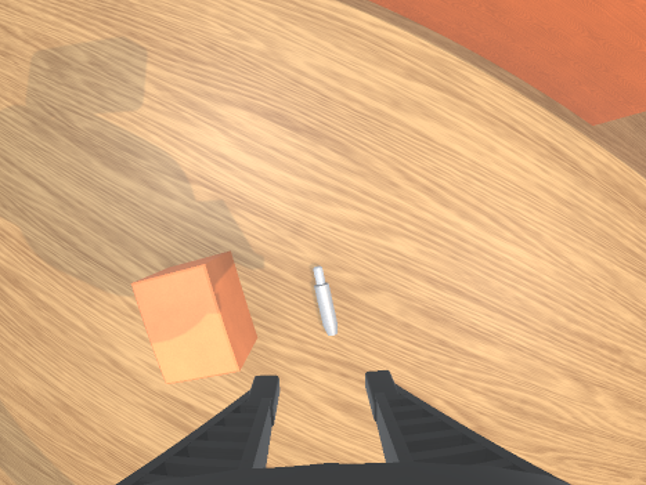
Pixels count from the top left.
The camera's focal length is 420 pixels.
Between the plug near (x=325, y=303) and the block near (x=197, y=318), the nearer to the camera turns out to be the block.
Along the camera's viewing axis, the point at (x=616, y=481) is 27.0 cm out.
The camera depth at the point at (x=502, y=158) is 24.4 cm.
